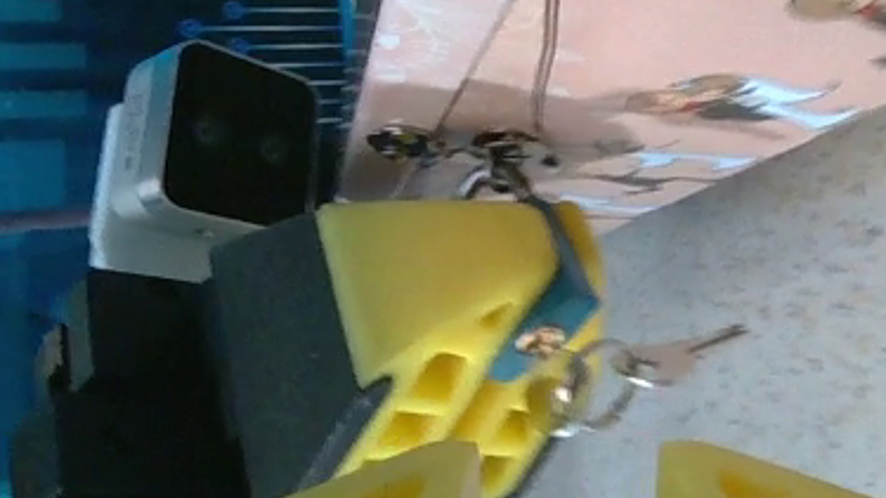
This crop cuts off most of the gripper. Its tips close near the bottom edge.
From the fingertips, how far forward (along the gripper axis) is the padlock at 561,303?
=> approximately 5.9cm
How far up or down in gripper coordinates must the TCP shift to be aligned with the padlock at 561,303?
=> down 2.0cm
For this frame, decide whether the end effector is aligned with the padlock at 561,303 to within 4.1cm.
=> yes
